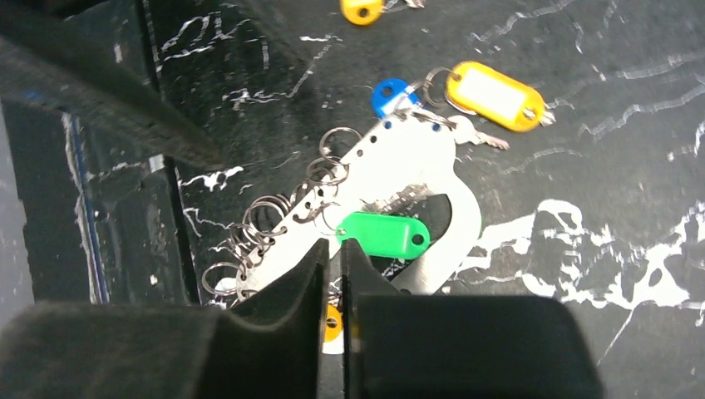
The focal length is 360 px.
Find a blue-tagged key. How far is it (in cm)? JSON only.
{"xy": [392, 89], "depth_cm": 19.1}
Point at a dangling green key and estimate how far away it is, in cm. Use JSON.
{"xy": [392, 236], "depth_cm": 18.5}
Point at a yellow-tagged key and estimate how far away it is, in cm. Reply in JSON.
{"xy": [485, 91], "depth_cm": 17.7}
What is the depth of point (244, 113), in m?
0.212
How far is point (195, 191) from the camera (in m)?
0.219
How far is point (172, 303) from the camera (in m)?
0.225
